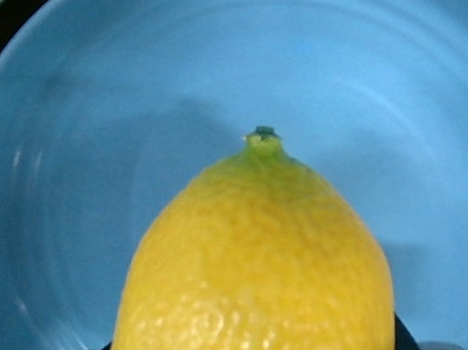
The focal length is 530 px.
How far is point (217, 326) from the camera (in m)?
0.089
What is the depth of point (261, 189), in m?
0.108
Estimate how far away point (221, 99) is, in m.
0.165
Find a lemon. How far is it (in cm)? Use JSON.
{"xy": [254, 327], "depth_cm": 8.9}
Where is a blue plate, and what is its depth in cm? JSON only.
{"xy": [399, 81], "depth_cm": 15.9}
